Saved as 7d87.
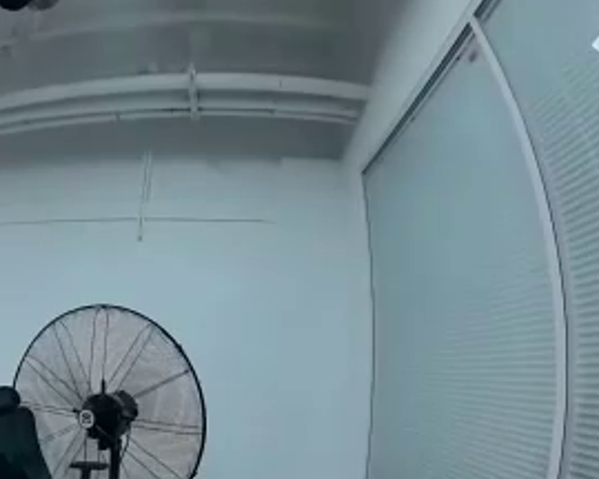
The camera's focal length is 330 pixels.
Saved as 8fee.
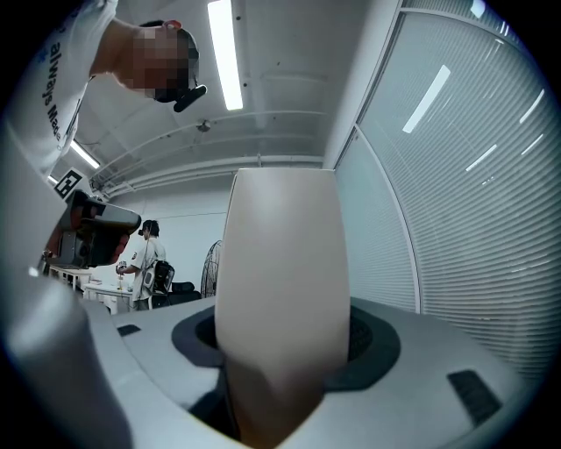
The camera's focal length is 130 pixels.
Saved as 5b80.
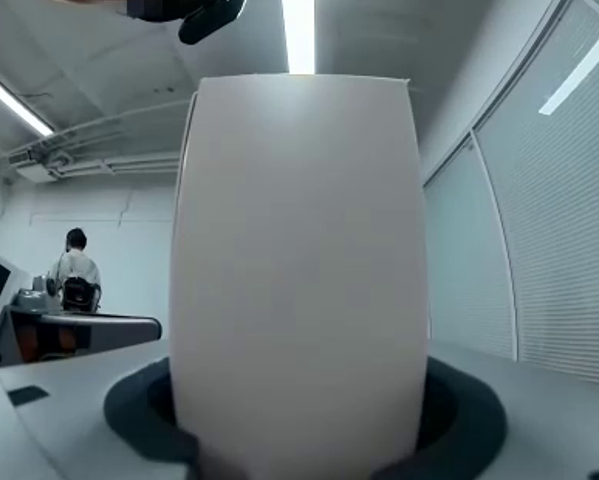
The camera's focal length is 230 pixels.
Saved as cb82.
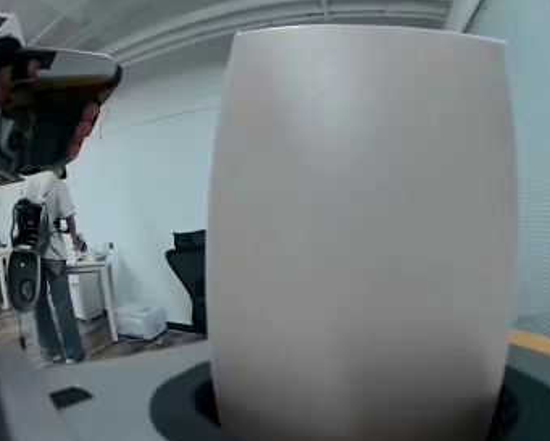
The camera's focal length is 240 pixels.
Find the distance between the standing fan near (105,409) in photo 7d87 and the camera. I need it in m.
0.90 m

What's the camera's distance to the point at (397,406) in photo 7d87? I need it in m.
1.44 m

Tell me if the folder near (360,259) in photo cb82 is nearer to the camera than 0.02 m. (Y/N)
N

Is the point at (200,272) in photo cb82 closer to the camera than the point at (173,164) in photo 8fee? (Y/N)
Y

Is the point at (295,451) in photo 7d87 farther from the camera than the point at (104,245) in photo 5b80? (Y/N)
N

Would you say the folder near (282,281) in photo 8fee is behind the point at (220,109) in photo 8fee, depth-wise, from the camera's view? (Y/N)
N

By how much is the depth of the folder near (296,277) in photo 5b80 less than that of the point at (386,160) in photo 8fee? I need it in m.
0.69 m

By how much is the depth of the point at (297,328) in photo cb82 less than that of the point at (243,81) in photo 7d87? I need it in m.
1.79 m

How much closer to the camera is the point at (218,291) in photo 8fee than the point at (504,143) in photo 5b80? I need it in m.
1.01 m

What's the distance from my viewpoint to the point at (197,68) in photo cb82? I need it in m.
2.36 m

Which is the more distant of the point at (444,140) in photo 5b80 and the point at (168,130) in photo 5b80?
The point at (168,130) in photo 5b80

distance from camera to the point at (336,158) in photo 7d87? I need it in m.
2.46 m

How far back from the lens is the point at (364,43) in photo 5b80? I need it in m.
1.87 m

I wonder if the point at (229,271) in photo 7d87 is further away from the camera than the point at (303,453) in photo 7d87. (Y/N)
Y

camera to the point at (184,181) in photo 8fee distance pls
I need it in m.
2.36 m

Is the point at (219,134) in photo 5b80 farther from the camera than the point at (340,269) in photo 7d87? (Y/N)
N

